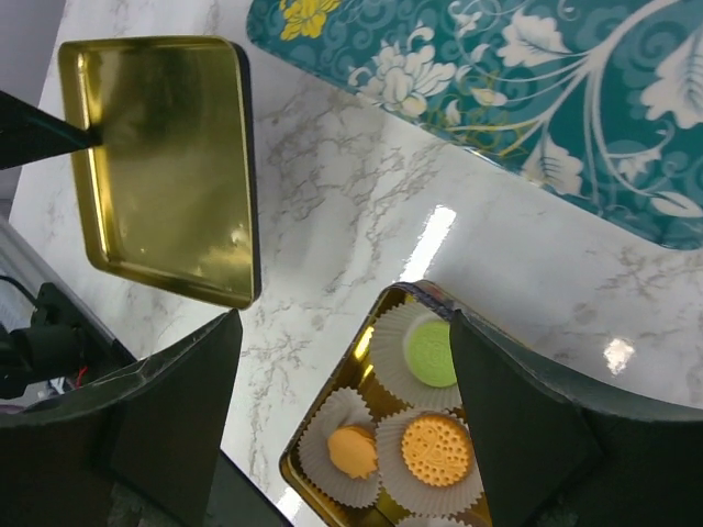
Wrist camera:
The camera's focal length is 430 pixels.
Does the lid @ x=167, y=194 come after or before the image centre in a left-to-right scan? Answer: Before.
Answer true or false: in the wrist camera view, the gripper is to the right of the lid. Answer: True.
